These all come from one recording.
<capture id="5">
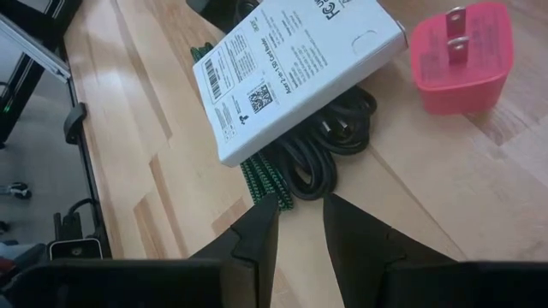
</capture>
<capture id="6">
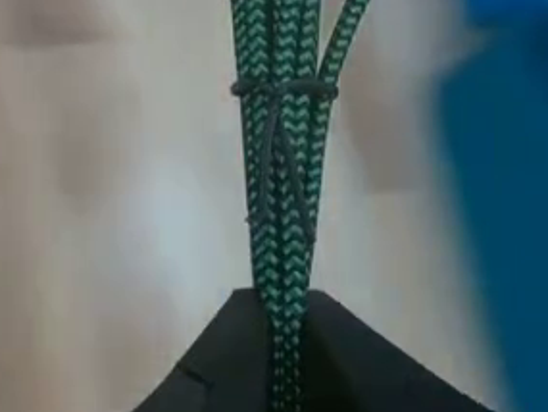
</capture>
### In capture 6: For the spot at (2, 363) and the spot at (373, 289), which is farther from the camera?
The spot at (373, 289).

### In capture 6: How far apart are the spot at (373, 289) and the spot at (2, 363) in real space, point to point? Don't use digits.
One hundred fifty-six millimetres.

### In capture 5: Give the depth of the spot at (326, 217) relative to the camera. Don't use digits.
One hundred three millimetres.

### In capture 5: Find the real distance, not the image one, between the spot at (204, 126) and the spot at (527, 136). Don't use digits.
Two hundred sixteen millimetres.

